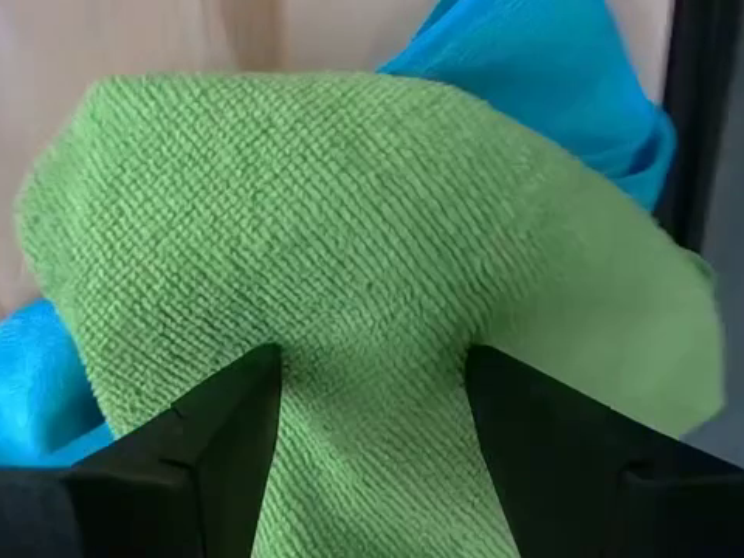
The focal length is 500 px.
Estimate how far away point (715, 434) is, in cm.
22.3
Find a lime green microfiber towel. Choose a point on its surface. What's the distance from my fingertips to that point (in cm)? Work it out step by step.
Where the fingertips would meet: pixel (381, 371), depth ≈ 11.0 cm
Lime green microfiber towel: pixel (347, 250), depth ≈ 10.0 cm
Forward = object depth - fingertip depth = 10.0 - 11.0 = -1.0 cm
Right of the fingertips ≈ -0.8 cm
Down from the fingertips ≈ -2.6 cm
Straight-line distance = sqrt(forward^2 + right^2 + down^2) = sqrt((-1.0)^2 + (-0.8)^2 + (-2.6)^2) = 2.9 cm
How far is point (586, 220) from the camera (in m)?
0.11
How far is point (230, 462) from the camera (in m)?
0.07
